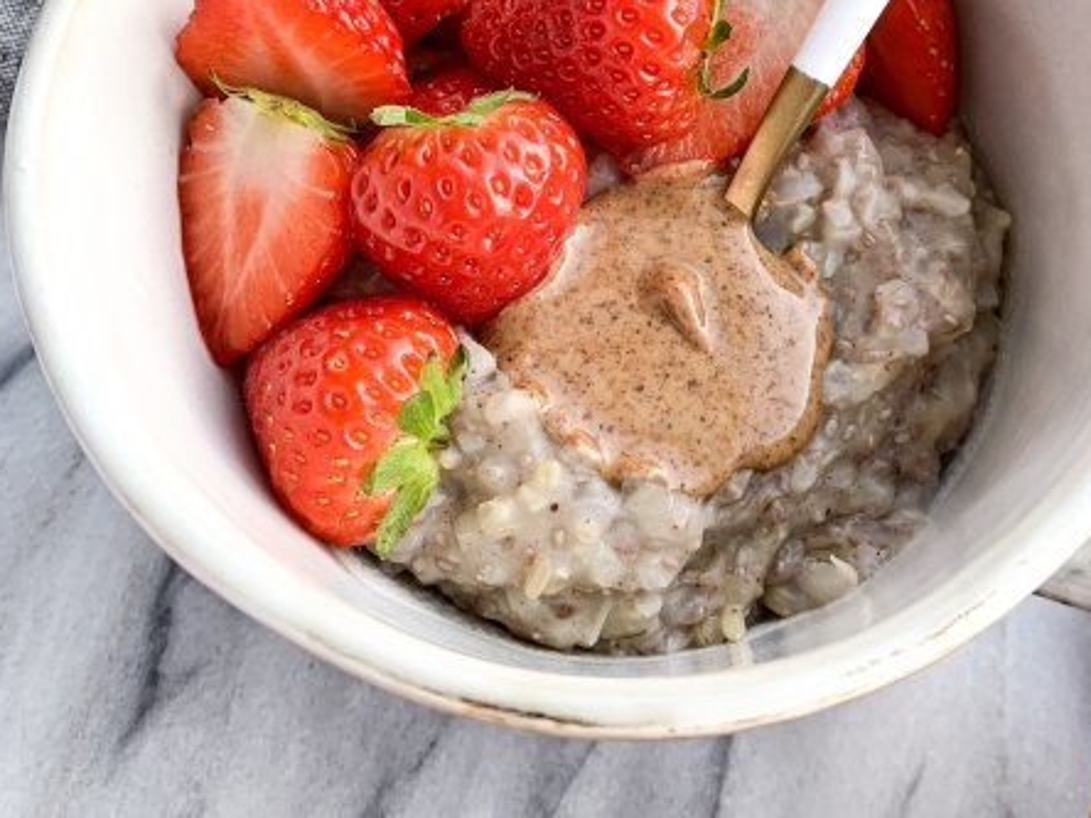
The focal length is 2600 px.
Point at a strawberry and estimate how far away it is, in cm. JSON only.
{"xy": [261, 214], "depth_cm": 32.8}
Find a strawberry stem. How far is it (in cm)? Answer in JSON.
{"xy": [416, 448], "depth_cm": 31.6}
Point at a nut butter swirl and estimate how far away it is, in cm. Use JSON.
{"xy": [672, 340], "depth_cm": 33.4}
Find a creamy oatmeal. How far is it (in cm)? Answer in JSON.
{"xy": [772, 517], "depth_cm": 33.5}
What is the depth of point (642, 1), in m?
0.332
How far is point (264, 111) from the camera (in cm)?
33.0
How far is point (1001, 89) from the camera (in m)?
0.362
